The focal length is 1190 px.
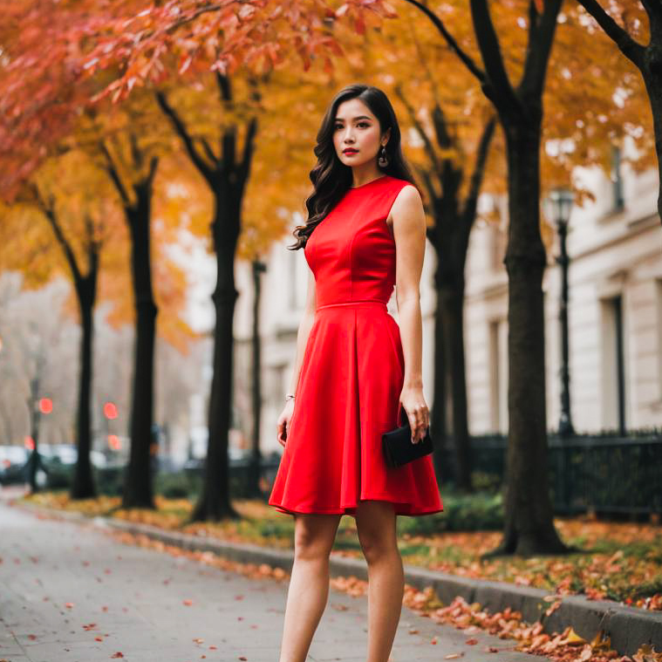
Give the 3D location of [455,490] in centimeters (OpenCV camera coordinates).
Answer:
(185, 237, 1768)

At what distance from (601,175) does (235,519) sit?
37.0ft

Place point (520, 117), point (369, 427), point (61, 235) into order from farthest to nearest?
1. point (61, 235)
2. point (520, 117)
3. point (369, 427)

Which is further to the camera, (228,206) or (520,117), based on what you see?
(228,206)

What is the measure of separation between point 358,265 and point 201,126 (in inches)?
470

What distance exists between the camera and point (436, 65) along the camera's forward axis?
15354 mm

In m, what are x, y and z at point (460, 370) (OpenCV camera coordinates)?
(1.88, 0.57, 17.37)

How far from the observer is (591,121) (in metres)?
14.3

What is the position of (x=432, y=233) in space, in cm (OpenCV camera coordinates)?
(158, -153, 1858)

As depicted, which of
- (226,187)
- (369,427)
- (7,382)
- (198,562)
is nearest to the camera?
(369,427)

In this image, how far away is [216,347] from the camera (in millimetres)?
16882

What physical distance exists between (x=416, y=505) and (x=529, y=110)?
6529 millimetres

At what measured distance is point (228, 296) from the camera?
17110 mm

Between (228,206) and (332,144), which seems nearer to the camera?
(332,144)

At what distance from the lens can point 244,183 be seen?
17457 millimetres

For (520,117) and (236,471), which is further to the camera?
(236,471)

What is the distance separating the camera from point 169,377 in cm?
5548

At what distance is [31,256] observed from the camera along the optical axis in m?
25.4

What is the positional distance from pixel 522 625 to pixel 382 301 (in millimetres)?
3484

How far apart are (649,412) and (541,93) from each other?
11.9 metres

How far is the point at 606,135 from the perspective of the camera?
581 inches

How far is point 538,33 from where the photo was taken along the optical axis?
10.5m

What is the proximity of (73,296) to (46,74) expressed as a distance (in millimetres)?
17637
